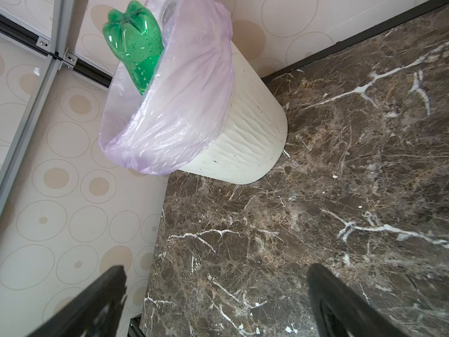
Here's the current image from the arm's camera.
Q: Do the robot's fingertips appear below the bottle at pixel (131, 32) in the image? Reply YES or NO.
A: YES
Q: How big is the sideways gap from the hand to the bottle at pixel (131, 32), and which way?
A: Left by 9.3 cm
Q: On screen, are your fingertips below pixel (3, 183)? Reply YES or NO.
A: YES
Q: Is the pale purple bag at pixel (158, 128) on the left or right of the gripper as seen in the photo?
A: Left
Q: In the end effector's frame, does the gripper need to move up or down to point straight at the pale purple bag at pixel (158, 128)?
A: Up
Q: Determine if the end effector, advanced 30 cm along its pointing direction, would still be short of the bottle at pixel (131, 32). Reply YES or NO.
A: NO
